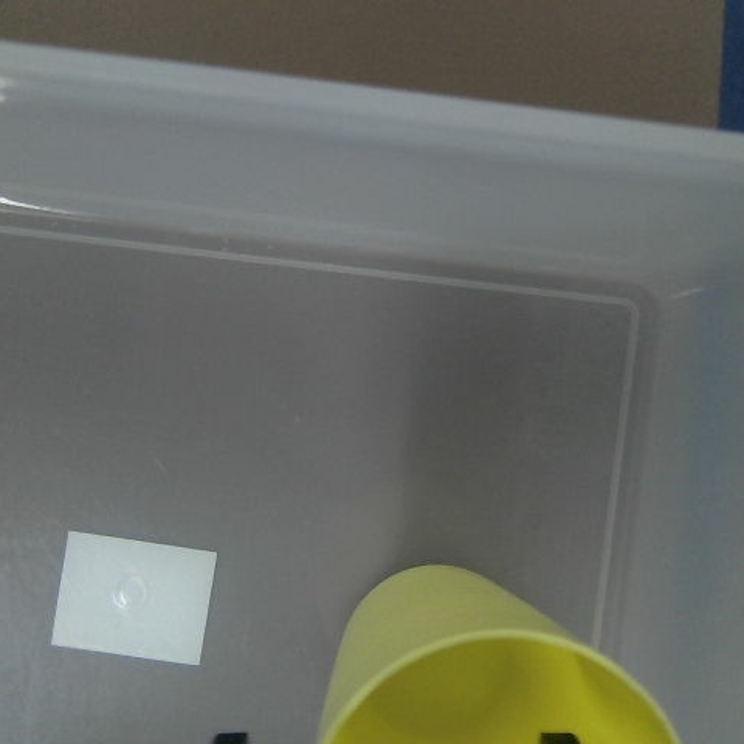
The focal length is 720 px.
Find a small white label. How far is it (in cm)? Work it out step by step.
Position in the image: (134, 597)
Endpoints: (59, 587), (206, 609)
Size in the image = √((206 − 59)² + (609 − 587)²) = 149 px
Real size ≈ 4.5 cm
Depth = focal length × real size / size in the image = 720 × 4.5 / 149 = 21.7 cm
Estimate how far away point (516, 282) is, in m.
0.22
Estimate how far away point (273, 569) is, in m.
0.22
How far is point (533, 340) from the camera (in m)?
0.22
